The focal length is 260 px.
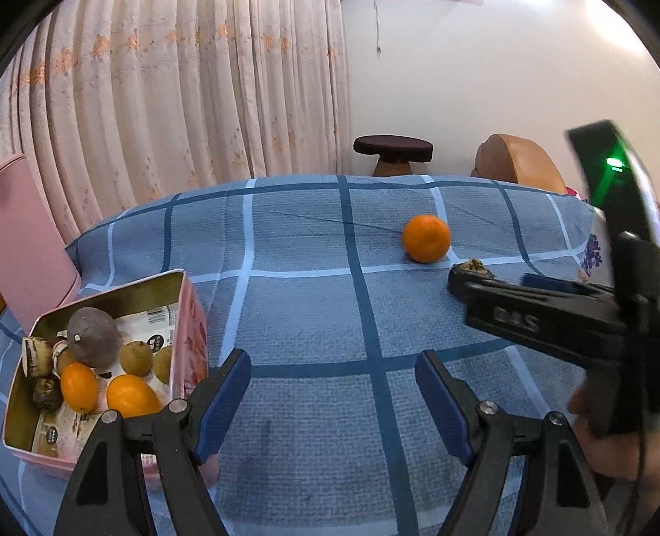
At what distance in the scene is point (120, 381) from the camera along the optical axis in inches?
4.45

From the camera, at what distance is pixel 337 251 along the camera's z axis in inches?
10.40

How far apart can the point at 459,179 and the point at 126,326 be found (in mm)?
397

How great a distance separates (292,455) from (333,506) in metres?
0.037

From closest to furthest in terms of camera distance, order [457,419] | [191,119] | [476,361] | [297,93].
[457,419]
[476,361]
[191,119]
[297,93]

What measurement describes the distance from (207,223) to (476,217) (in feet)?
1.007

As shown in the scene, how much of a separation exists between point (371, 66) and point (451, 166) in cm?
119.9

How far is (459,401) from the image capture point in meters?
0.070

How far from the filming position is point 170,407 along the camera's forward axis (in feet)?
0.211

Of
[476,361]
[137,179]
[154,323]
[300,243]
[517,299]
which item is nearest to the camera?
[517,299]

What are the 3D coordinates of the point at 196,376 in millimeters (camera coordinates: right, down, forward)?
(-82, 65, 135)

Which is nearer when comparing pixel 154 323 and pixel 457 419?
pixel 457 419

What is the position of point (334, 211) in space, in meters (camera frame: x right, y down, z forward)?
(0.005, -0.059, 0.272)

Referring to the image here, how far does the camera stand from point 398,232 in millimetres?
271

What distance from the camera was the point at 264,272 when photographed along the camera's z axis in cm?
24.5

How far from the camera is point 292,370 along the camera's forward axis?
0.162m

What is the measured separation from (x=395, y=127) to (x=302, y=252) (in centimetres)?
237.1

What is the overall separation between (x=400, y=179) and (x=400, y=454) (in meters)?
0.280

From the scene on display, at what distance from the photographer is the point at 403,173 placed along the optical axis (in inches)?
74.92

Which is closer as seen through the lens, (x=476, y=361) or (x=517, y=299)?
(x=517, y=299)

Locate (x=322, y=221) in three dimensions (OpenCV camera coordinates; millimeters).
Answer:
(-8, -49, 271)

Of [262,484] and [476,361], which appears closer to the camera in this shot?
[262,484]

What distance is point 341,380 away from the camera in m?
0.154
